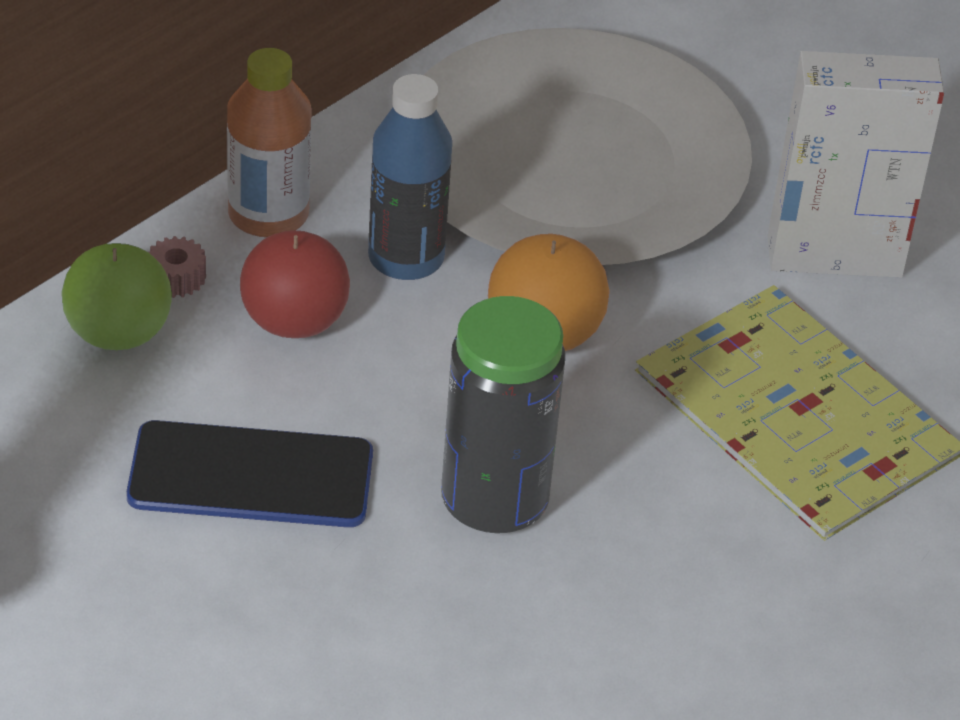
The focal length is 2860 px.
[request] How far into the scene is the book at pixel (799, 411), counting from the camera?
[reply] 1.91 m
[request] How much distance lies between the jar at pixel (502, 414) and the spot at pixel (760, 70), point to point?
[reply] 0.53 m
[request] Give me the depth of the jar at pixel (502, 414).
[reply] 1.75 m
[request] What's the distance between the book at pixel (799, 411) and the plate at pixel (588, 143)?
[reply] 0.30 m
[request] Say the depth of the plate at pixel (588, 143).
[reply] 2.09 m
[request] How far is the spot at pixel (297, 227) to the bottle at pixel (410, 183)?
[reply] 0.13 m
